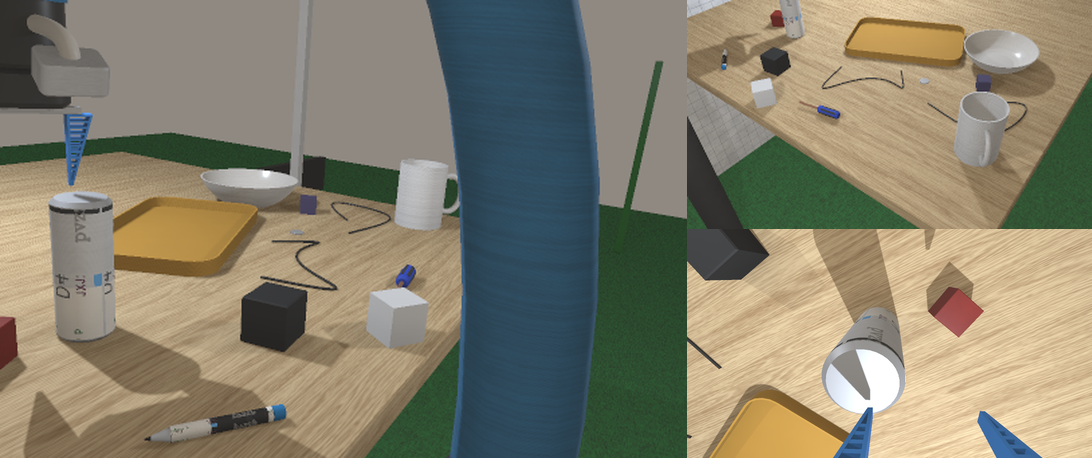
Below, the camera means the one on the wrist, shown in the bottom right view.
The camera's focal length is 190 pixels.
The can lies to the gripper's left.
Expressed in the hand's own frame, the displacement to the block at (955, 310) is 4.6 centimetres to the right, 4.4 centimetres up and 10.5 centimetres forward.
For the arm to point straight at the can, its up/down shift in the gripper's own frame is 2.9 centimetres up.
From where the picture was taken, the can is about 11.0 centimetres away.
